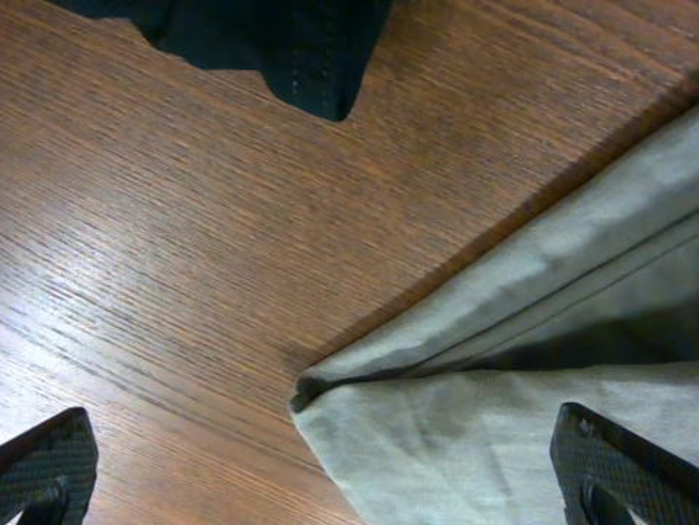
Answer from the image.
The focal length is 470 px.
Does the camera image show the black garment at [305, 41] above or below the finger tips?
above
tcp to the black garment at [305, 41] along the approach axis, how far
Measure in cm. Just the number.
4
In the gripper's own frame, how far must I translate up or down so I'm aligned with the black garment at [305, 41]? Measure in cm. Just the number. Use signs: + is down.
-7
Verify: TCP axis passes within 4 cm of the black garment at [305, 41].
no
